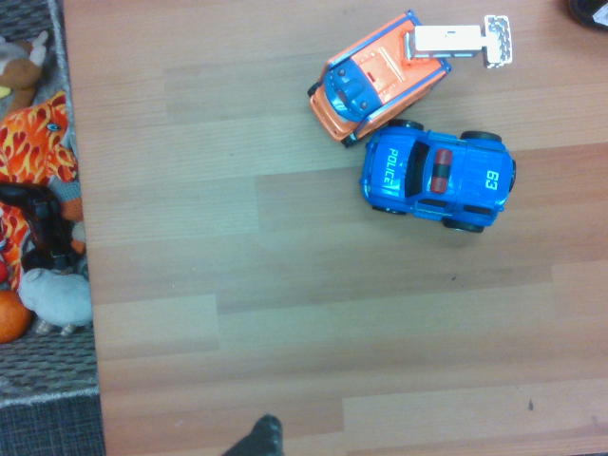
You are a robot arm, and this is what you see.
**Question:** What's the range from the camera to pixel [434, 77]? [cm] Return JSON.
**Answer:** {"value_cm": 35.9}

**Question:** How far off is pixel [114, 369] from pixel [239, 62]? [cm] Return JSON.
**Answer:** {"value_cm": 23.5}

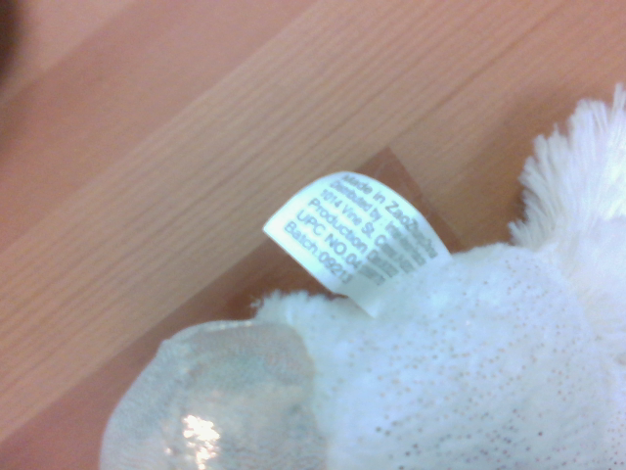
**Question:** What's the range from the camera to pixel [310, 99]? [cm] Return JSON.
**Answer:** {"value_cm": 26.1}

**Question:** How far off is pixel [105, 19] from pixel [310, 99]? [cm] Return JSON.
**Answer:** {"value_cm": 9.3}

